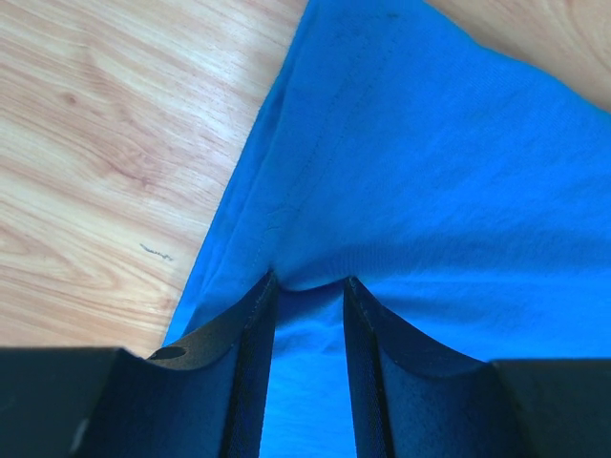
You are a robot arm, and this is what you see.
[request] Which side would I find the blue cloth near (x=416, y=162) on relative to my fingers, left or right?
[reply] Right.
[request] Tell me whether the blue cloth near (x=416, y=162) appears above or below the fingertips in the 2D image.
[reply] Above.
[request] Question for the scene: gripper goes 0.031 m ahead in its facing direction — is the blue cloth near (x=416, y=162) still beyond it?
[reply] No.
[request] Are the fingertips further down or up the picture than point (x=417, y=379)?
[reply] Up.
